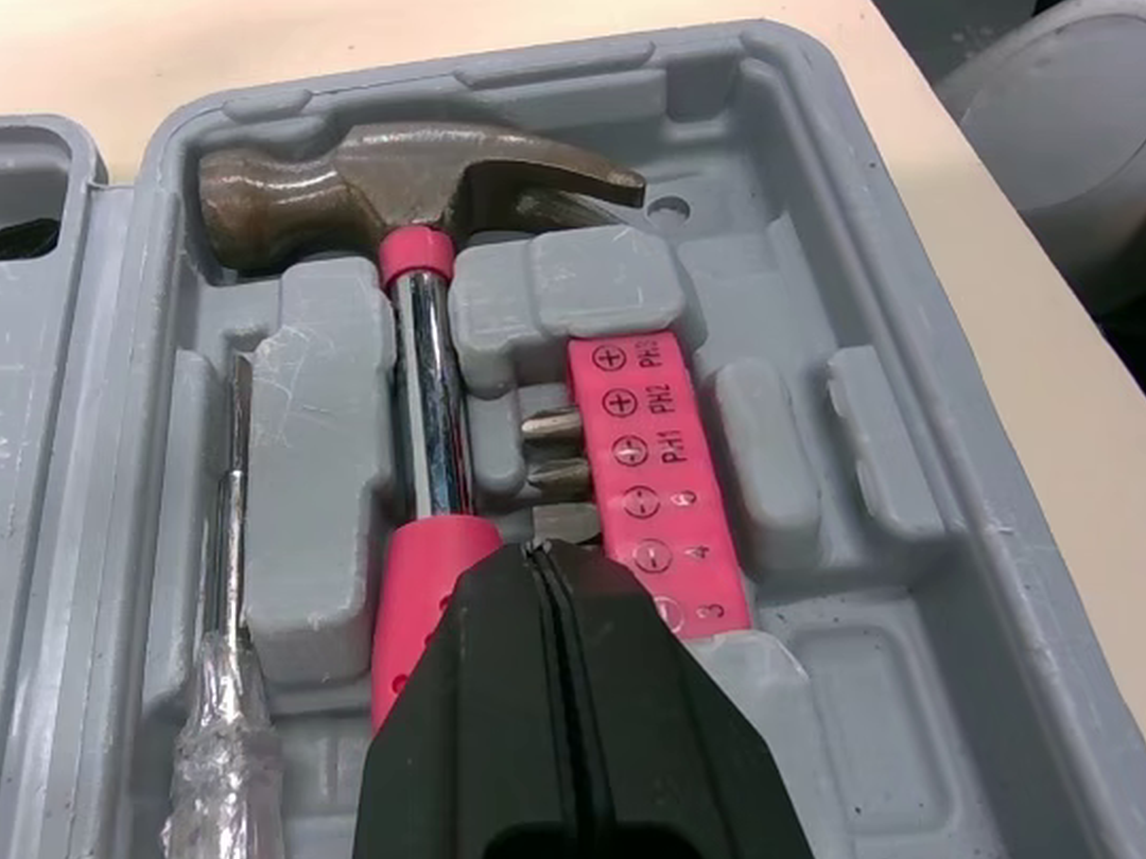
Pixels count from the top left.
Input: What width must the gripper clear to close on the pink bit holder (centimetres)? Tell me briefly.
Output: Looks like 1.6cm.
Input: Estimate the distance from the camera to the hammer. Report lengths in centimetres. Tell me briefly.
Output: Roughly 13.9cm.
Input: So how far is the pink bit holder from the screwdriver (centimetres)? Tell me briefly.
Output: Around 6.9cm, point to point.
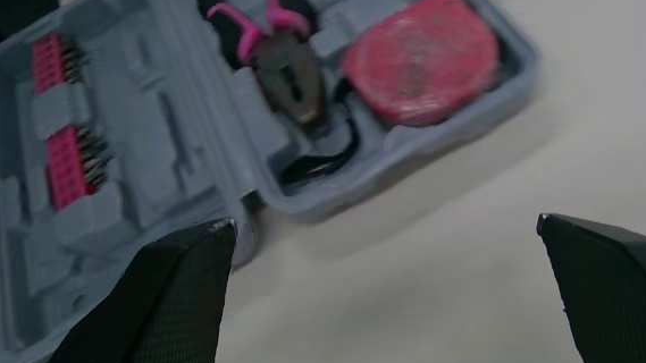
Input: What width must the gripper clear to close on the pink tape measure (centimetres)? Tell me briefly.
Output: Looks like 5.8cm.
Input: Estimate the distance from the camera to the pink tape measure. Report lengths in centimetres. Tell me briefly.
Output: Roughly 17.9cm.
